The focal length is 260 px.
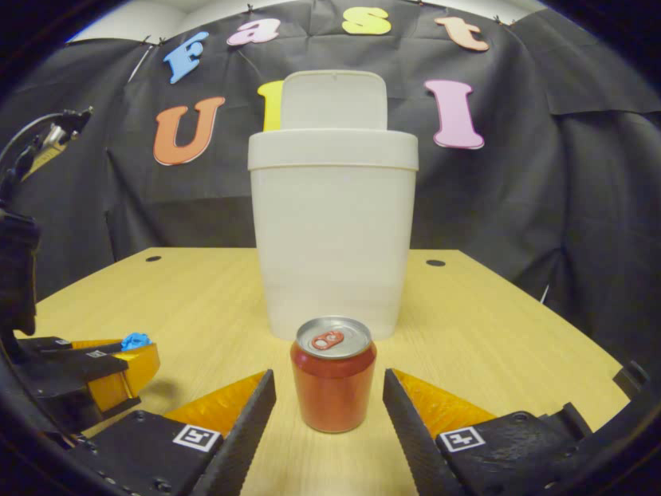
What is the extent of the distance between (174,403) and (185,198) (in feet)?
2.667

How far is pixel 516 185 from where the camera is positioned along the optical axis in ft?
2.234

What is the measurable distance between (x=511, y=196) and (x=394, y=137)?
2.333ft

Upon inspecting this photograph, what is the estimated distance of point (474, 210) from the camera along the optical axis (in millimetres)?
742

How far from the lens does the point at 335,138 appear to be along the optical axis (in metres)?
0.250

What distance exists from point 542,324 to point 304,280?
0.414 meters

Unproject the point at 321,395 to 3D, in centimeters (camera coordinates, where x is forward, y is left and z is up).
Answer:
(16.0, 0.7, -12.5)

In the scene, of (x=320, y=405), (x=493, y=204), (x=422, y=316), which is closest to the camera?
(x=320, y=405)

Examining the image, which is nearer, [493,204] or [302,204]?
[302,204]

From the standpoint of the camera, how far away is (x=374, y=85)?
0.390 metres

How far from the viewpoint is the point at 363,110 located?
0.411m

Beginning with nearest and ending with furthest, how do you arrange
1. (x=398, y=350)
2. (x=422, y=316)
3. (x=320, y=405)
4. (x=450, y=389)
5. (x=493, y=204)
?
(x=320, y=405)
(x=450, y=389)
(x=398, y=350)
(x=422, y=316)
(x=493, y=204)

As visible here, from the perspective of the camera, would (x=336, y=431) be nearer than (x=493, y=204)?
Yes

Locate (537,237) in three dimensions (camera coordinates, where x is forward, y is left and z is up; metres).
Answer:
(0.700, -0.749, 0.060)

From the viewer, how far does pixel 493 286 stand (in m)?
0.477

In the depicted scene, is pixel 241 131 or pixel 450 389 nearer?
pixel 450 389

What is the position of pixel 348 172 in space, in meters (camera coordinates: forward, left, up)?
(0.261, -0.018, 0.092)

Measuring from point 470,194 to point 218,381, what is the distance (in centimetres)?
85.5

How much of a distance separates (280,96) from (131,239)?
86.5 cm

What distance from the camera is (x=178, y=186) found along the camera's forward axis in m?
0.785

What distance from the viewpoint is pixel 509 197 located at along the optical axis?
700 millimetres

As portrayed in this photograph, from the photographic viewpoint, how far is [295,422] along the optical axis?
18.6 centimetres

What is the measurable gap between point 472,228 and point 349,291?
65.4 centimetres
